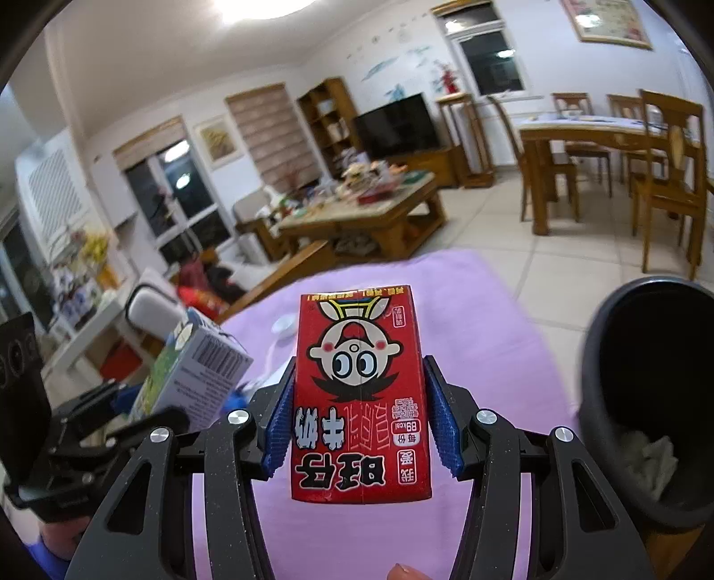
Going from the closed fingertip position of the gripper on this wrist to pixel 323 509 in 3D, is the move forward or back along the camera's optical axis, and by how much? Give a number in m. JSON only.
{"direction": "forward", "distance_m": 0.044}

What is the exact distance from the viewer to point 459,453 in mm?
69

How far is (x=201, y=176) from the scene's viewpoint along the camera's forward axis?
3.088m

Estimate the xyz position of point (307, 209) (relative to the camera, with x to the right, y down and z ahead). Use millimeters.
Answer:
(-504, -879, 2605)

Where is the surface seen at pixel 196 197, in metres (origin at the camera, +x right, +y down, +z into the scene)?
(-2.208, -1.377, 3.121)

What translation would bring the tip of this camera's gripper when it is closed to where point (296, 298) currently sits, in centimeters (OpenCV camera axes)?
(-11.0, -3.8, 35.0)

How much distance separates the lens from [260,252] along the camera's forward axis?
3.259m

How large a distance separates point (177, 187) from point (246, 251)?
54.04 inches

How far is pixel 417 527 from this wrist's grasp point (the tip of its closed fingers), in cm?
12.7

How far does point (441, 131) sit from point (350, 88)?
1.741 metres

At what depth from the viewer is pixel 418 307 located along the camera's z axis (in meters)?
0.342

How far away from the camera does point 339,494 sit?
0.077m

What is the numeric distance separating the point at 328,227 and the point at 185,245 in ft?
7.479

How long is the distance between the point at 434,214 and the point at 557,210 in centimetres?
114.5

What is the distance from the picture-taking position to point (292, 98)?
367.6 cm

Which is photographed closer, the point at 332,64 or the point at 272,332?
the point at 272,332

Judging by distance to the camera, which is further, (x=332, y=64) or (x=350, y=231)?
(x=332, y=64)

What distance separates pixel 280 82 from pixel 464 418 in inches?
202.74

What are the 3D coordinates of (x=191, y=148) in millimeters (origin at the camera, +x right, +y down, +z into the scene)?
(-2294, -2062, 2875)

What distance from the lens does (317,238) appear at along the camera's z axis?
234.1 cm

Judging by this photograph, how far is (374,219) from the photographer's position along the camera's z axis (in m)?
1.789

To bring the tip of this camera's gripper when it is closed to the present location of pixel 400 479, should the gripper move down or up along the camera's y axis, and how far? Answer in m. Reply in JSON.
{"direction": "down", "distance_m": 0.024}

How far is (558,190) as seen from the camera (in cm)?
210.0

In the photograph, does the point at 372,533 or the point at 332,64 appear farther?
the point at 332,64

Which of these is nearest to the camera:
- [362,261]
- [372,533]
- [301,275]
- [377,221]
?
[372,533]

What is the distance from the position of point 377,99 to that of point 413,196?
8.613 feet

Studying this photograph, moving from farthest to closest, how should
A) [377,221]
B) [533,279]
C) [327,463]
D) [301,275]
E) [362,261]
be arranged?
[362,261]
[377,221]
[533,279]
[301,275]
[327,463]
